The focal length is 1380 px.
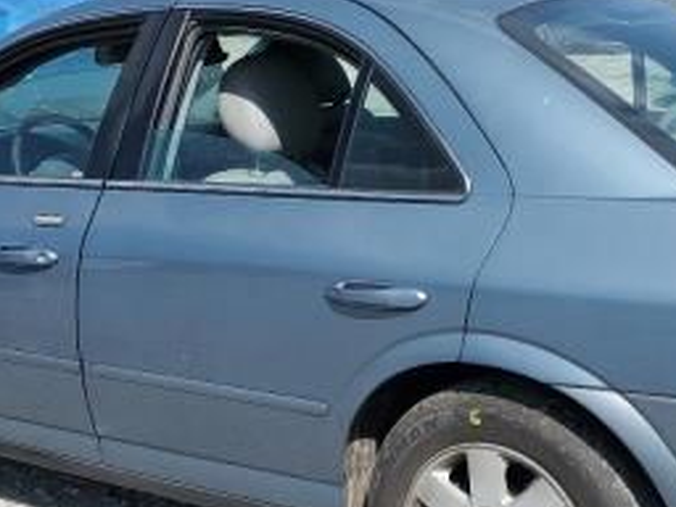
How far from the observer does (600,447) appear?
2.84 meters

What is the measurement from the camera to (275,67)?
140 inches

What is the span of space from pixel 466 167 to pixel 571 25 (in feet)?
1.82

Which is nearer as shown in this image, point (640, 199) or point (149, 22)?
point (640, 199)

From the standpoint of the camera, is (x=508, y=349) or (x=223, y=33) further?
(x=223, y=33)

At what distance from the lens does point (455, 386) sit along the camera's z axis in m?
3.05

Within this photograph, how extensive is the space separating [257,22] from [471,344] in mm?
1116

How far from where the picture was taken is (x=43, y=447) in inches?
153

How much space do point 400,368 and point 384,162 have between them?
49cm

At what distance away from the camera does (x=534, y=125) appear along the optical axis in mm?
2990

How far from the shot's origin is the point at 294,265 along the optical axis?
3.22 meters

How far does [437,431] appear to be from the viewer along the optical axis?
9.95 feet

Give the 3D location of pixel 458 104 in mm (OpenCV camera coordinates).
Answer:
(269, -330, 3097)

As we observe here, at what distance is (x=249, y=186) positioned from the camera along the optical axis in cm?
342

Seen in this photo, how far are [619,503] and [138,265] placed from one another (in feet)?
4.51

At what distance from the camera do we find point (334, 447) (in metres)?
3.25

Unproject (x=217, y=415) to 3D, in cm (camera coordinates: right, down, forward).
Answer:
(-30, 40, 344)

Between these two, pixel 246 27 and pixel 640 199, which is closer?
pixel 640 199

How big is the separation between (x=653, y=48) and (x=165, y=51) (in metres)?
1.25

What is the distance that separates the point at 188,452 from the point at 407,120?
1.04 metres

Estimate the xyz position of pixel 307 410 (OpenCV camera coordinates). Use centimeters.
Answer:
(-7, 37, 325)
